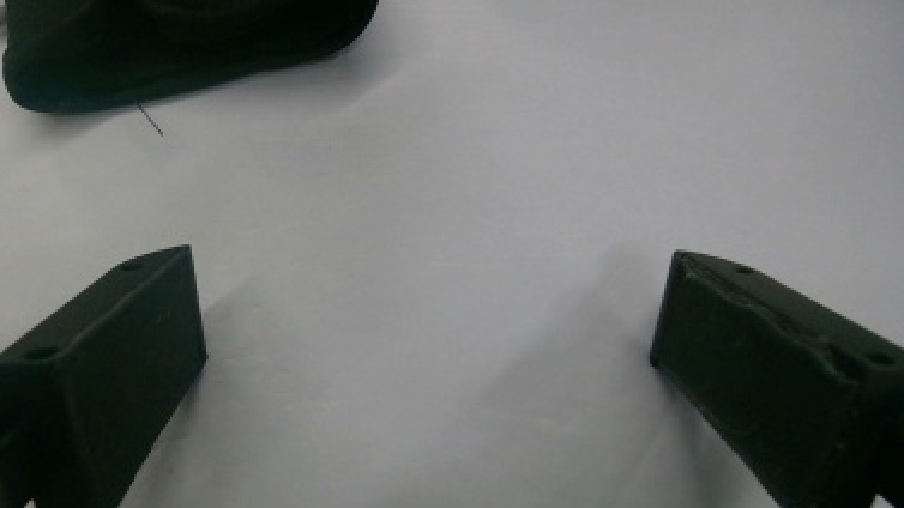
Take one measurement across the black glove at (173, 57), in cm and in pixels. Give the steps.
Real size: about 7.1 cm
Endpoints: (3, 57), (322, 57)
Size in the image = 322 - 3 = 319 px
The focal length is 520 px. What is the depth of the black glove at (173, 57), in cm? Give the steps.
Depth = focal length * real size / size in the image = 520 * 7.1 / 319 = 11.6 cm
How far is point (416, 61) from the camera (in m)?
0.134
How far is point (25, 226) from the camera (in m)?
0.112
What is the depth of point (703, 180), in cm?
12.1
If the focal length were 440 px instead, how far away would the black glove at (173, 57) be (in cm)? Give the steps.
Depth = focal length * real size / size in the image = 440 * 7.1 / 319 = 9.8 cm
